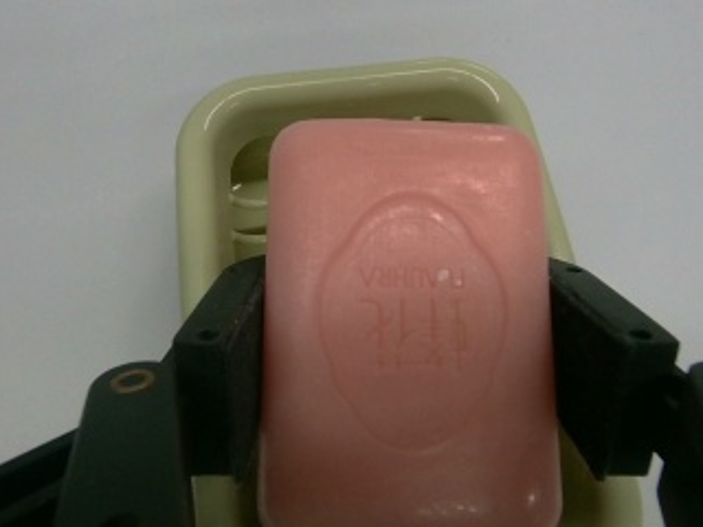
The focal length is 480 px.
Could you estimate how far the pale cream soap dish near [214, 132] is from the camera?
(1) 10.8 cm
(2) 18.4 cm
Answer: 1
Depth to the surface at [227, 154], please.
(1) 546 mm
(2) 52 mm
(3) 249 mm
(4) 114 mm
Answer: 4
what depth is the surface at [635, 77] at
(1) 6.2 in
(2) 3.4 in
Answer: 1
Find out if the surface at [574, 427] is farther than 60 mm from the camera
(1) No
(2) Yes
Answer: 2
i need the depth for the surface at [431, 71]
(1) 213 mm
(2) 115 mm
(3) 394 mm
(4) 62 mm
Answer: 2
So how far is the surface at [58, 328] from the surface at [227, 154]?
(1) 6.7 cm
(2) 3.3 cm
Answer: 1
